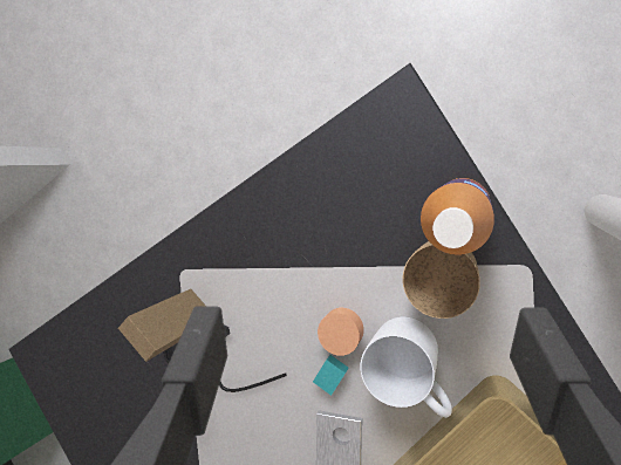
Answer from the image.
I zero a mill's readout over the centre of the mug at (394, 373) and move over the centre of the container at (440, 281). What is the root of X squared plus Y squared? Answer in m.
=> 0.112
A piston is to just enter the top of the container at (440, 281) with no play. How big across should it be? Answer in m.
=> 0.080
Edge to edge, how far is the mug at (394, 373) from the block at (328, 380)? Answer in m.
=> 0.041
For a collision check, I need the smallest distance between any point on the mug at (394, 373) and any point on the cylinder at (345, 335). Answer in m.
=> 0.015
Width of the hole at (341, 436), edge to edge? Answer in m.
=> 0.024
